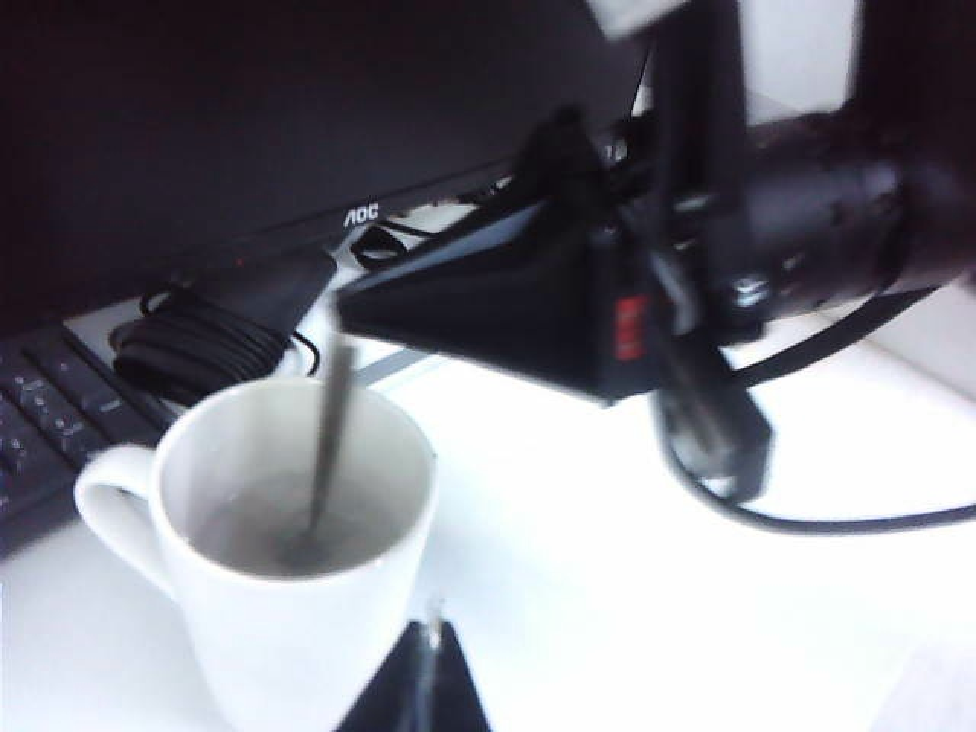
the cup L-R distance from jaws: 5.3 centimeters left
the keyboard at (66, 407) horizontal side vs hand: left
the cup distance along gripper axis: 7.2 centimeters
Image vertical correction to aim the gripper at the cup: down
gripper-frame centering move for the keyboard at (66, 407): 19.3 centimeters left / 9.2 centimeters down
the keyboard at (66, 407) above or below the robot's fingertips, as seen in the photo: above
